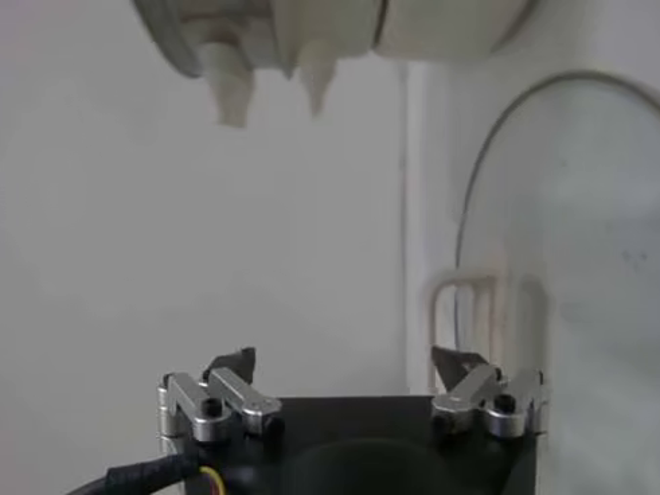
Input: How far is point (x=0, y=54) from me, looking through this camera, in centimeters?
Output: About 58.9 cm
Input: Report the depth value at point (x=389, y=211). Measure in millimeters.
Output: About 641 mm
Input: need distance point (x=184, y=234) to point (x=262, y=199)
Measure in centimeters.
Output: About 12.4 cm
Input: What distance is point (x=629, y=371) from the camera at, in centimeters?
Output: About 18.7 cm
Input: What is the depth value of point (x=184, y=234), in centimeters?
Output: About 63.3 cm
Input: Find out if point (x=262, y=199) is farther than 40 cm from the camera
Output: Yes
